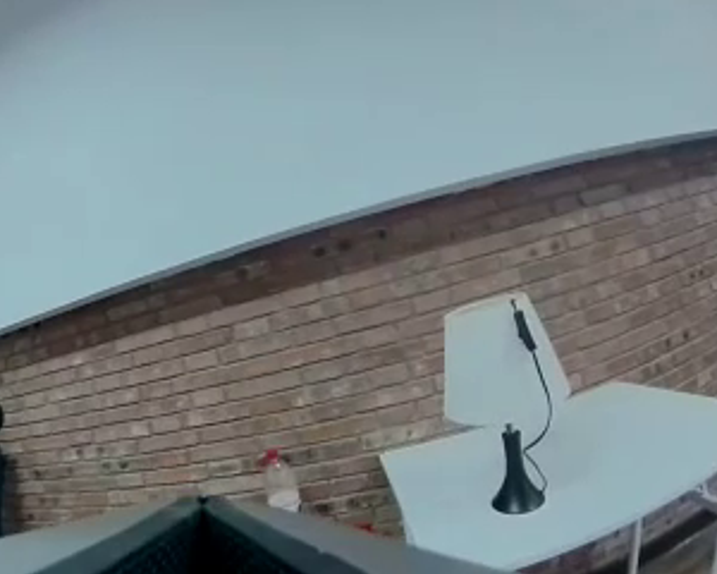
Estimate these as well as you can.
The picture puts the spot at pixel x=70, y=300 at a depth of eight hundred sixty-nine millimetres.
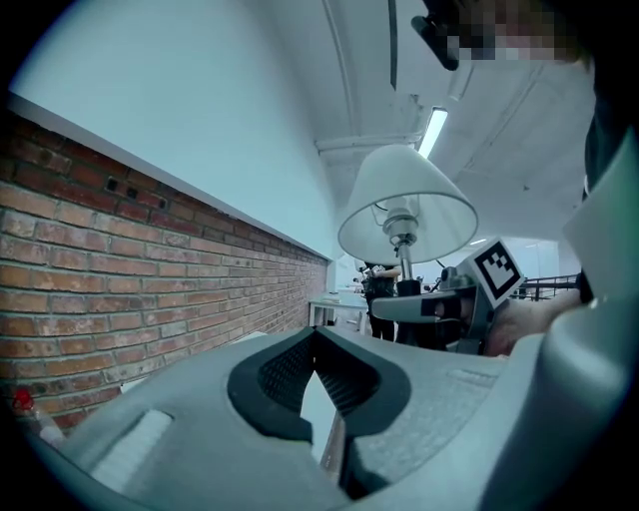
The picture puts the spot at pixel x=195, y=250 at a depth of five hundred thirty-seven millimetres.
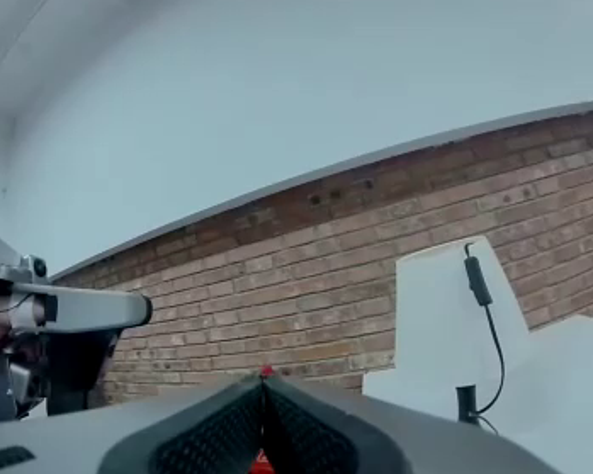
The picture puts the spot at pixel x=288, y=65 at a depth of eight hundred fifty-one millimetres.
